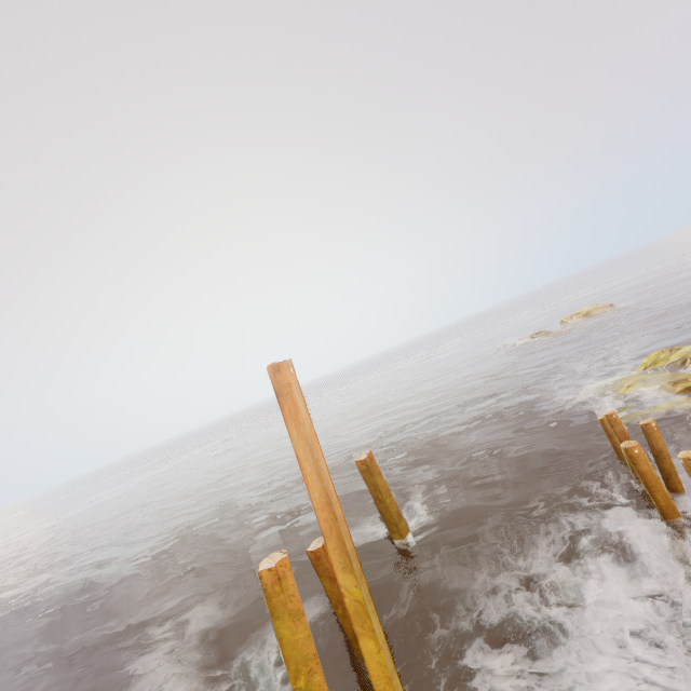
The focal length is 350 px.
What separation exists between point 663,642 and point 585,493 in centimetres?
443

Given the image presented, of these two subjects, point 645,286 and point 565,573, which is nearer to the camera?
point 565,573

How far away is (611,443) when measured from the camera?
327 inches

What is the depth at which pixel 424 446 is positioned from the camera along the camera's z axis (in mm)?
18359

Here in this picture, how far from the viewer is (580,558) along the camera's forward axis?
7234 mm

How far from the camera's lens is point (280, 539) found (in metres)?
14.2

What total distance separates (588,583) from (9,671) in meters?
19.2

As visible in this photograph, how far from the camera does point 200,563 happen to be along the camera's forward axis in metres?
15.1

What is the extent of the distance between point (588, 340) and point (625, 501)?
2344 cm

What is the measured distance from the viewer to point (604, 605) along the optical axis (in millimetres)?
6062

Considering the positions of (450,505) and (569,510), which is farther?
(450,505)

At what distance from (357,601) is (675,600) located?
17.5 ft

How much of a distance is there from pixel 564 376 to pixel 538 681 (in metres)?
18.8

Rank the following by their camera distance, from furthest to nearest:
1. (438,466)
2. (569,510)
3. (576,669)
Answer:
(438,466)
(569,510)
(576,669)

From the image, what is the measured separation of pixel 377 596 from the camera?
8578mm

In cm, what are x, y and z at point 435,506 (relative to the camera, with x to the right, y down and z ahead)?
(306, 547, 1172)

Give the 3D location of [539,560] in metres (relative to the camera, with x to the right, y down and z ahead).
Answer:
(4.27, 4.75, 7.62)

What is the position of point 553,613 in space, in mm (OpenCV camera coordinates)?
(3779, 4878, 6281)

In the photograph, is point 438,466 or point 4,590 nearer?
point 438,466

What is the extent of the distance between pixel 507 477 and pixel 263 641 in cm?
863

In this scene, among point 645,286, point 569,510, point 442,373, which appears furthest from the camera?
point 645,286

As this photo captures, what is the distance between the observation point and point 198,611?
444 inches

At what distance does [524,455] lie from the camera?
12.8m
